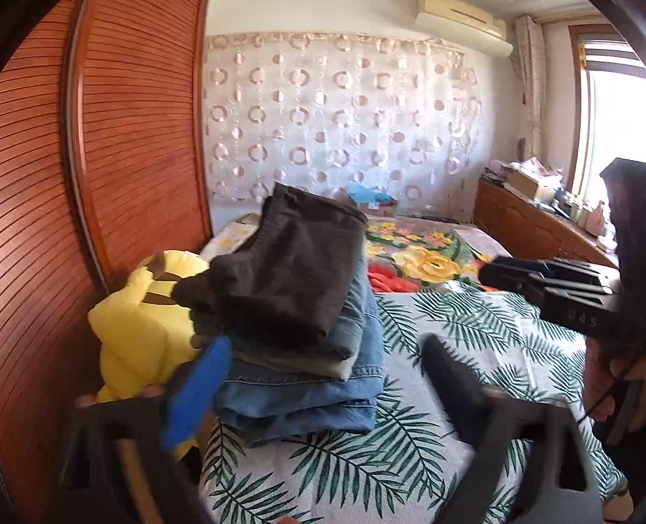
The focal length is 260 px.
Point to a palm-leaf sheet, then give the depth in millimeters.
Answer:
[457, 323], 381 millimeters

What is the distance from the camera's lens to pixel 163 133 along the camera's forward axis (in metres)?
0.71

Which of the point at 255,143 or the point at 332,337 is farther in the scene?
the point at 255,143

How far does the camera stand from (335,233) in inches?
12.44

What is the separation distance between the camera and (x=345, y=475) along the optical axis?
190 mm

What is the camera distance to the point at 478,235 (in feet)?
4.46

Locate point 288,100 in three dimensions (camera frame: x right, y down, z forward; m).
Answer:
(-0.256, -1.213, 1.696)

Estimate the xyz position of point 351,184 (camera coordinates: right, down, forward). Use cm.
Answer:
(22.4, -61.6, 202.6)

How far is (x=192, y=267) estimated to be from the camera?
0.55 metres

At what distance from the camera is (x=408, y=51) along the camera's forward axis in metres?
1.47

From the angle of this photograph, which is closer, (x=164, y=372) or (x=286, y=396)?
(x=286, y=396)

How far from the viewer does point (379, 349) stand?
9.47 inches

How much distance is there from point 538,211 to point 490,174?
0.69 m

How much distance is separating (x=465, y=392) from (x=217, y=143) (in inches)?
87.41

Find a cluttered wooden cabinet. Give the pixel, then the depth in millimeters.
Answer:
(533,221), 1369 millimeters

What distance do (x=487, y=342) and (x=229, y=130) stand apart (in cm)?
211.0

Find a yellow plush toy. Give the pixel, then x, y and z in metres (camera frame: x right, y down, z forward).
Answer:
(138, 323), at (-0.334, 0.108, 0.380)

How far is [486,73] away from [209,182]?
2.57 m

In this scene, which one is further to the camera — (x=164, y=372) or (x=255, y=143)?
(x=255, y=143)

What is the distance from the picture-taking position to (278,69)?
1572 mm
